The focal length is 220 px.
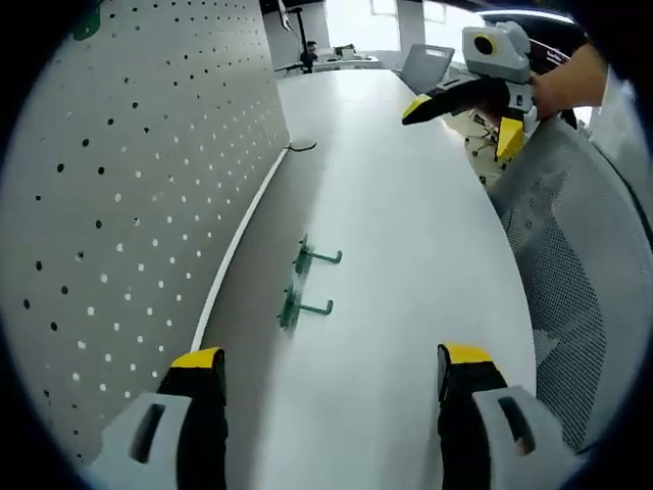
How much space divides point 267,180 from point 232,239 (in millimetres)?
131

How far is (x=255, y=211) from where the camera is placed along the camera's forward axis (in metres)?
0.294

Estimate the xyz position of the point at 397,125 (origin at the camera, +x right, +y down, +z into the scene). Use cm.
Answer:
(16.0, -29.3, 43.0)

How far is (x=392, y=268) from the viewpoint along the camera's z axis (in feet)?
0.698

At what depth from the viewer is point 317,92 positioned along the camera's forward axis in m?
0.746

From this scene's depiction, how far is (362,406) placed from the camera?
0.139 meters

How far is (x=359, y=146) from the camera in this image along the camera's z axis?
1.226 ft

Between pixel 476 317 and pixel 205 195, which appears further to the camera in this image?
pixel 205 195

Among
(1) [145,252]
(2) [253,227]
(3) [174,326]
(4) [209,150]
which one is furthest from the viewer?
(2) [253,227]

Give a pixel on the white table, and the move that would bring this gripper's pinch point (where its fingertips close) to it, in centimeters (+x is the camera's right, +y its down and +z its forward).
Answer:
(408,255), offset (8.7, -4.4, 9.5)

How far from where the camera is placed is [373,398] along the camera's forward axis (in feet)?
0.466

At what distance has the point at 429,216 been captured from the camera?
248mm

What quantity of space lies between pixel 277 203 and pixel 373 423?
0.940ft

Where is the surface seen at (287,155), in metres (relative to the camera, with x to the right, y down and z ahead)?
(-0.081, -0.181, 0.385)

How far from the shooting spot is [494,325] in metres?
0.157

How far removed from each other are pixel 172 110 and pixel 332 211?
22.0 cm

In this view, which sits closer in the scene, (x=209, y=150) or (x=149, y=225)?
(x=149, y=225)

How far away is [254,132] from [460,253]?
0.318 m
